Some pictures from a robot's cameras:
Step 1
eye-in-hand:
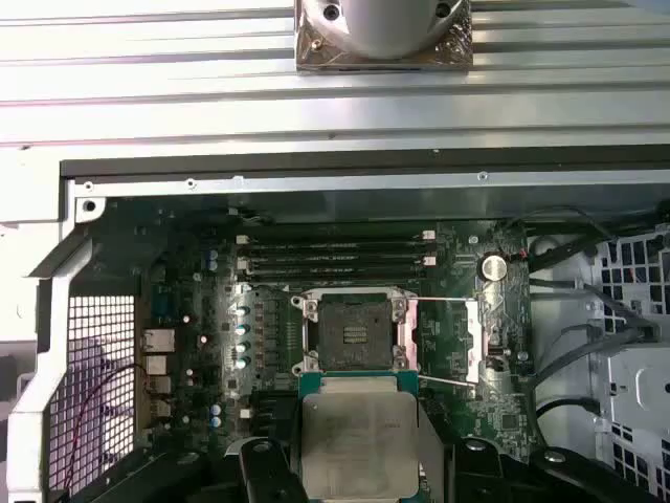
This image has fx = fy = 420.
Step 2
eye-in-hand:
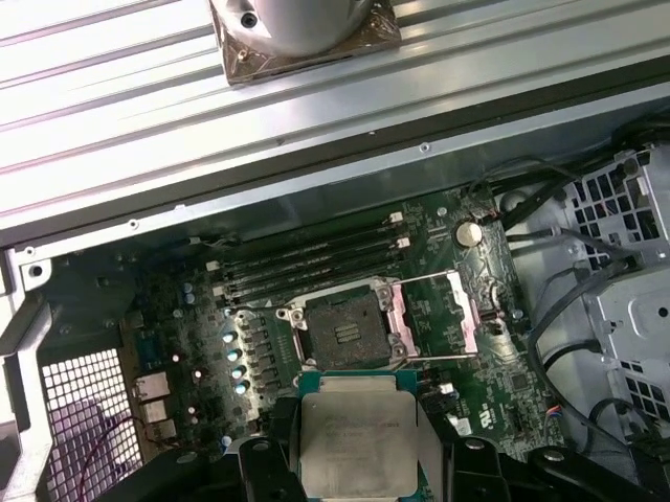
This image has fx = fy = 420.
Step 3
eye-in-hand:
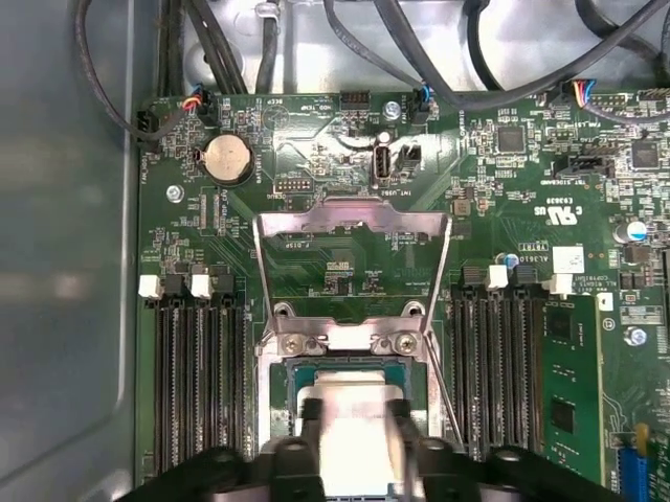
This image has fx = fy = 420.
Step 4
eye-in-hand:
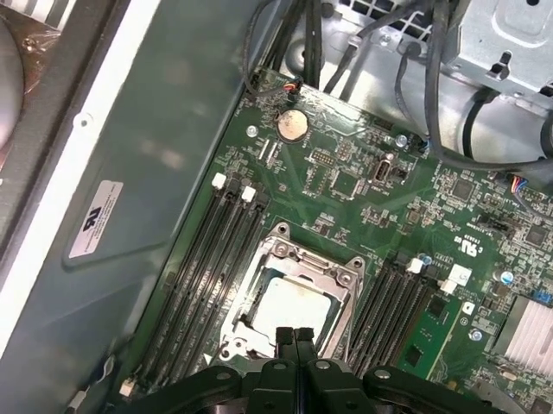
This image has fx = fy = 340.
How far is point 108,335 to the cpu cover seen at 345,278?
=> 0.149 m.
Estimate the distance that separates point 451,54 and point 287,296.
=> 0.162 m.
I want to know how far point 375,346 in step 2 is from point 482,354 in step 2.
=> 0.085 m.
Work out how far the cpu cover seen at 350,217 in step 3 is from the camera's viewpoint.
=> 0.175 m.
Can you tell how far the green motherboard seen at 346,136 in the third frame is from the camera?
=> 0.181 m.
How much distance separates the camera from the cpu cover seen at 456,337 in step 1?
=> 0.335 m.
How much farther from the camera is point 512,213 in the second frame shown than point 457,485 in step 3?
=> 0.254 m.
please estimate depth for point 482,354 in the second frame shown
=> 0.327 m.
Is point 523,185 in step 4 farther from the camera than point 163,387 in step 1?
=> No.
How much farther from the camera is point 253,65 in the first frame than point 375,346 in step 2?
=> 0.057 m.
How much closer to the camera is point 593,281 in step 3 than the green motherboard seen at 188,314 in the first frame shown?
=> 0.163 m.
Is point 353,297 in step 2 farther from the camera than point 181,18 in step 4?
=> Yes.
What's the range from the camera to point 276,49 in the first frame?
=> 0.384 m.
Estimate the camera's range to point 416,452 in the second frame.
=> 0.153 m.
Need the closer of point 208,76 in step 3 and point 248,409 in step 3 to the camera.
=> Point 248,409 in step 3.
